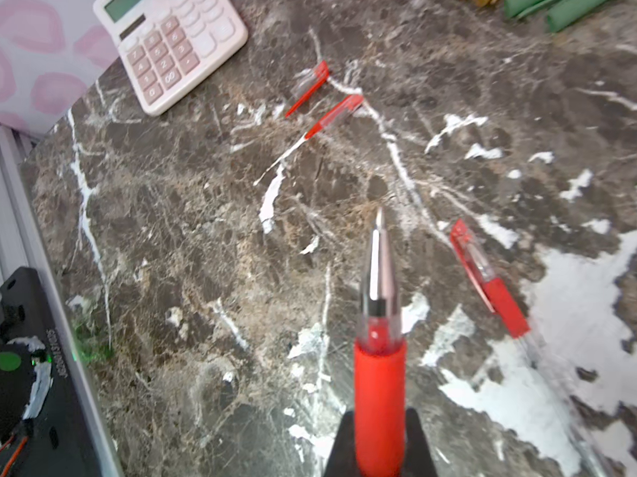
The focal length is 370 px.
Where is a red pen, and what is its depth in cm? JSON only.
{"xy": [354, 100], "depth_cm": 27.2}
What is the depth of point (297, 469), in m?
0.21
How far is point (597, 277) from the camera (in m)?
0.19
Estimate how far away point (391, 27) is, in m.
0.29
